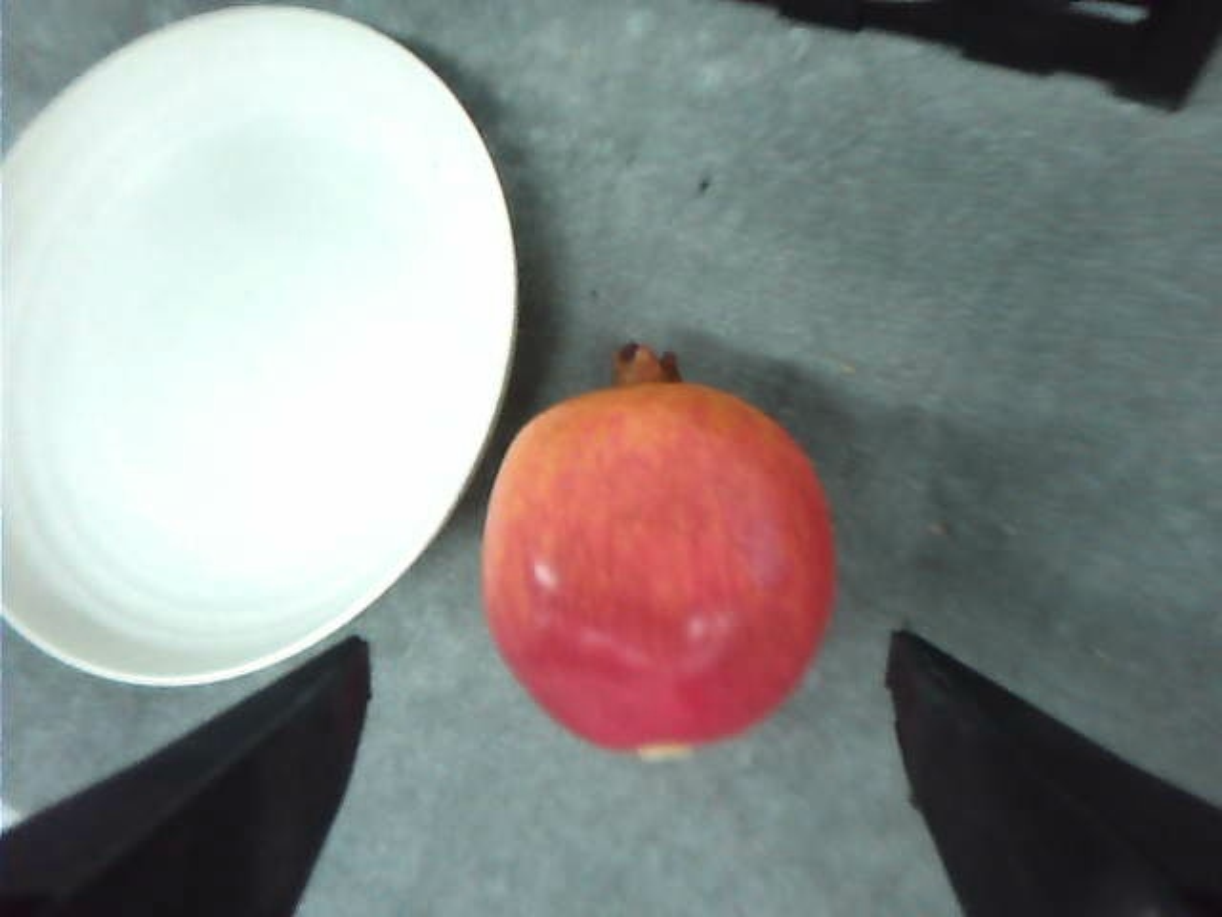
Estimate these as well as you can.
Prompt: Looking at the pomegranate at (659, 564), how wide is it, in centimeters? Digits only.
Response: 7.2

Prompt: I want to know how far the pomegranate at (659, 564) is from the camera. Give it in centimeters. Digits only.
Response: 15.4

